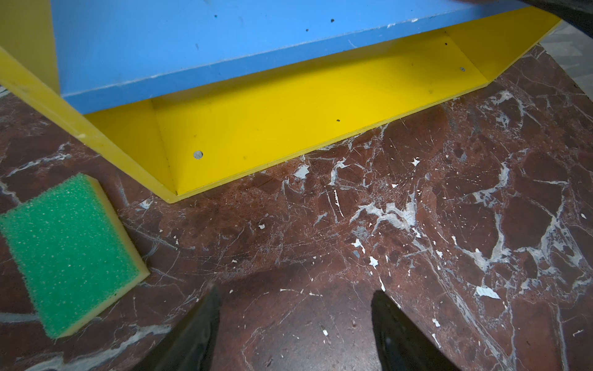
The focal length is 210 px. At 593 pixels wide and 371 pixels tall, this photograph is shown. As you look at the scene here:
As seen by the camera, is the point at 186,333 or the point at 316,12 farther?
the point at 316,12

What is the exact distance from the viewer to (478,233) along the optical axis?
25.6 centimetres

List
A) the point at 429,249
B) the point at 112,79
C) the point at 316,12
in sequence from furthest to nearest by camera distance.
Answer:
the point at 429,249
the point at 316,12
the point at 112,79

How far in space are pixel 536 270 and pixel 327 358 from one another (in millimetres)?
270

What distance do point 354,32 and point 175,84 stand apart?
0.114 meters

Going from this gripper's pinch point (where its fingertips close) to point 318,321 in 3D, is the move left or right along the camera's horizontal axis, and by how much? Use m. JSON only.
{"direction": "right", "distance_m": 0.024}

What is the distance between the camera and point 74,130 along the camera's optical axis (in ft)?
0.356

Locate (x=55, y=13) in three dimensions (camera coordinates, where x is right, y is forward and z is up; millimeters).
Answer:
(-127, 109, 84)

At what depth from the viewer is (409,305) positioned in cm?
21.7

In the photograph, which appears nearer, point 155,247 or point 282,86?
point 155,247

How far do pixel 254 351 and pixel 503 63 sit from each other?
1.615 feet

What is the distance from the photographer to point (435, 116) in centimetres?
31.6

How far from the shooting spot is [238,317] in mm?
195

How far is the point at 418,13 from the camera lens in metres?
0.151

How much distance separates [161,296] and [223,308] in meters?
0.059

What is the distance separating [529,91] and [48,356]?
0.704m

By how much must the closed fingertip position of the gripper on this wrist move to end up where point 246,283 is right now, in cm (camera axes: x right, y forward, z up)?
(-4.7, 11.1, -4.0)

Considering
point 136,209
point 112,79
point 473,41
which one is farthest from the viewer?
point 473,41

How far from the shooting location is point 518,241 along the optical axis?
26.0cm

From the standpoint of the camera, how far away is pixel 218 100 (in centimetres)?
26.1

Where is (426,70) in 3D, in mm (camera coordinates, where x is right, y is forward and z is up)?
(209, 331, 170)

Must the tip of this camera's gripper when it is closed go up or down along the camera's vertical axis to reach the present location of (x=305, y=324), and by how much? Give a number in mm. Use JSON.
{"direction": "down", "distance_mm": 74}

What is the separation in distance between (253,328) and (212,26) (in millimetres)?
223

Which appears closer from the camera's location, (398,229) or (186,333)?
(186,333)

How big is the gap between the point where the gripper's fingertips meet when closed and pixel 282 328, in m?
0.127

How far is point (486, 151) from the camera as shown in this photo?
0.304 meters

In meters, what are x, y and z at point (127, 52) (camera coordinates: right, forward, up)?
(-0.087, 0.107, 0.064)
